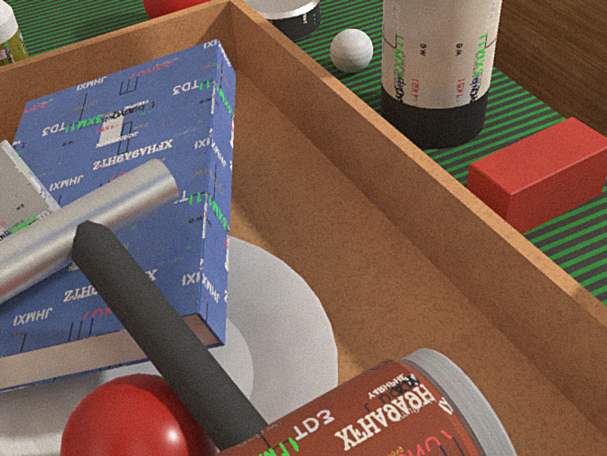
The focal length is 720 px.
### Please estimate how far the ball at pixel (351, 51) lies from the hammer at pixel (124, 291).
15.6in

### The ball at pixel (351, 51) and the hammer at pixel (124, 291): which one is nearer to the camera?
The hammer

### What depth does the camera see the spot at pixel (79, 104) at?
20.8in

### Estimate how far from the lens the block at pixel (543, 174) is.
19.6in

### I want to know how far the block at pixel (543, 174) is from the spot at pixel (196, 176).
9.3in

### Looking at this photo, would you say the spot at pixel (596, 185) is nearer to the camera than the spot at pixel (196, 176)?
No

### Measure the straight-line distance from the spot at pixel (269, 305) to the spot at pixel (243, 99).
10.4in

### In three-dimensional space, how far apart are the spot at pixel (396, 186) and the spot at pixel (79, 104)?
9.5in

